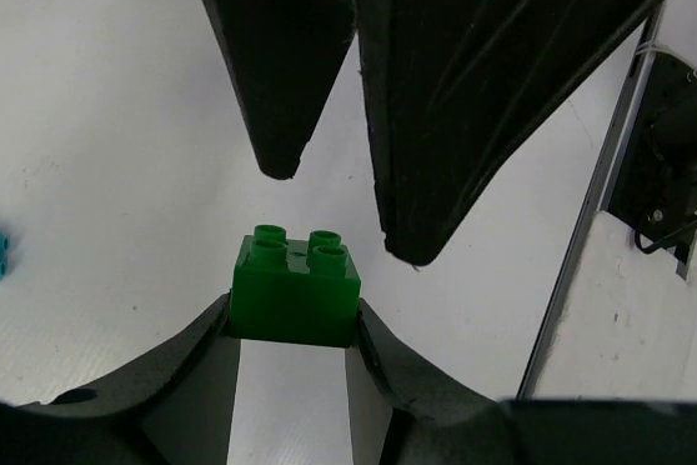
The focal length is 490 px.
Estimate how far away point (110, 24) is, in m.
0.360
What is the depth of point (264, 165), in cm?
17.6
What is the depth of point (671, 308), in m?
0.432
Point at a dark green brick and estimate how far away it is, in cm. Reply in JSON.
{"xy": [294, 288], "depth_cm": 12.0}
